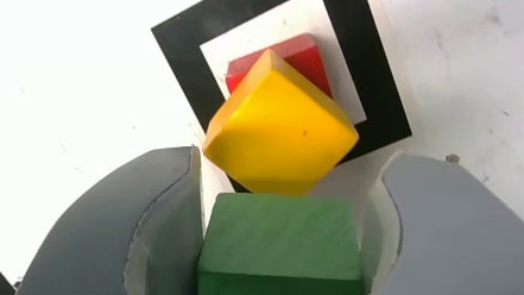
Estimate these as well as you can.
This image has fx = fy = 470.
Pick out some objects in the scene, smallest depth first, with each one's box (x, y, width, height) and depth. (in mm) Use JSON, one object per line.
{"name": "yellow cube", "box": [203, 50, 156, 145], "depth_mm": 162}
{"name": "red cube", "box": [226, 34, 107, 64], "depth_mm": 188}

